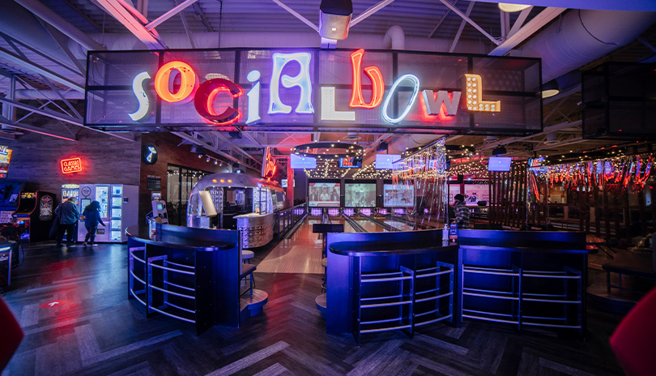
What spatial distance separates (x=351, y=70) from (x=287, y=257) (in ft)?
16.3

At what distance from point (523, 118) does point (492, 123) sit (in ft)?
1.61

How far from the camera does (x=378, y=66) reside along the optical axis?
393cm

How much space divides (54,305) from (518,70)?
26.4 feet

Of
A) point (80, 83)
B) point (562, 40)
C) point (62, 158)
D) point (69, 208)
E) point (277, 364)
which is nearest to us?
point (277, 364)

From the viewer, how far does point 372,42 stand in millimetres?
4465

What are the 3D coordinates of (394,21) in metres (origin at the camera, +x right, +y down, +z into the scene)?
(1.15, -2.87, 4.39)

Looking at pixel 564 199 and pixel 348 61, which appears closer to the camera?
pixel 348 61

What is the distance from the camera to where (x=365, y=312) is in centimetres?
347

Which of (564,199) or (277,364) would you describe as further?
(564,199)

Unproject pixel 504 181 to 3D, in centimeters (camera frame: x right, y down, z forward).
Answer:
(794, -27, 1148)

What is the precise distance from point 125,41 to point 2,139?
975 centimetres

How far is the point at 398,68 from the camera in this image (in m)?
3.93

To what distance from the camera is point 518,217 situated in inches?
415

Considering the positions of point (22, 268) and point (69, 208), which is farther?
point (69, 208)

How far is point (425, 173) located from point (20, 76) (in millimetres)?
10917

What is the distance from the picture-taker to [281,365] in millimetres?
2654

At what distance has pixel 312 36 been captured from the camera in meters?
4.39

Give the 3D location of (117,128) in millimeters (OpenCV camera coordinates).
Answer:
(-3348, -948, 4055)

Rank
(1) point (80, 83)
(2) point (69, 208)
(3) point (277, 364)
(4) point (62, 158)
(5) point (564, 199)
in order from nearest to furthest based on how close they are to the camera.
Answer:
(3) point (277, 364)
(1) point (80, 83)
(2) point (69, 208)
(4) point (62, 158)
(5) point (564, 199)

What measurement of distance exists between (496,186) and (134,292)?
1399 cm

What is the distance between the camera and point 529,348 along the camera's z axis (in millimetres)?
3023

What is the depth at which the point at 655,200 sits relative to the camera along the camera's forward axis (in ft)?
23.7
